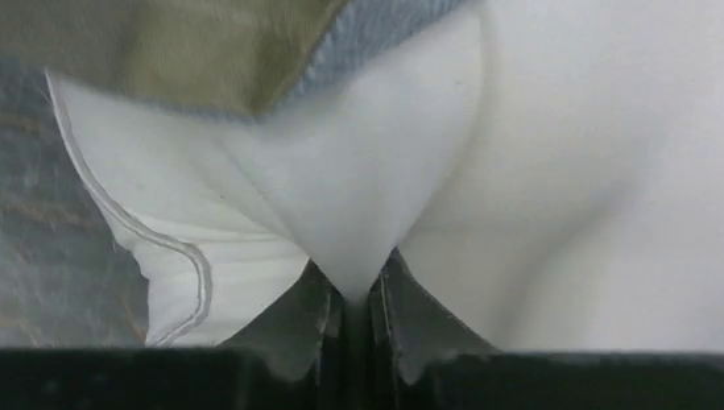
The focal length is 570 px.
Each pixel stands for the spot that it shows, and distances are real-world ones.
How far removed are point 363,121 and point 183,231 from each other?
6.4 centimetres

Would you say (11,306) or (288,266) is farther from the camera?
(11,306)

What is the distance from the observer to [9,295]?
0.785 ft

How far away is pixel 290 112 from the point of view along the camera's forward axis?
5.60 inches

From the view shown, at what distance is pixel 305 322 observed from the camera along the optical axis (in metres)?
0.089

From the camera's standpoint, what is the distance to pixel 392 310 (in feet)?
0.309

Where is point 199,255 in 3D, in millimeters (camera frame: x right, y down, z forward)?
(-47, 14, 167)

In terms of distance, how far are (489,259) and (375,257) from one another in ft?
0.188

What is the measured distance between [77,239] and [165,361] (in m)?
0.242

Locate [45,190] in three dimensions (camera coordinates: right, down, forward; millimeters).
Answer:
(-138, -6, 248)

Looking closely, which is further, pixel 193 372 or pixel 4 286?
pixel 4 286

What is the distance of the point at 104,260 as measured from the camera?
9.92 inches

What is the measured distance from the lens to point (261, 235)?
0.166 meters

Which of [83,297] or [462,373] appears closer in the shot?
[462,373]

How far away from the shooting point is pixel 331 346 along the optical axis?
0.083 meters

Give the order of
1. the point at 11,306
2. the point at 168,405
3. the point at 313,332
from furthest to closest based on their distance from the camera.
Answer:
the point at 11,306, the point at 313,332, the point at 168,405

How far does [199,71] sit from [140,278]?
140 millimetres

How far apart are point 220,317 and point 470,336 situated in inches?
3.94

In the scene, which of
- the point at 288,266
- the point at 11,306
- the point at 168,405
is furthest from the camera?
the point at 11,306

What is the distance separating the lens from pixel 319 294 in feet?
0.332

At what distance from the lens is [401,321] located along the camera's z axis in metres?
0.089

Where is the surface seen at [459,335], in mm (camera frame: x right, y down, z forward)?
(14, 19, 84)

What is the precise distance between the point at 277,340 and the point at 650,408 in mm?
56
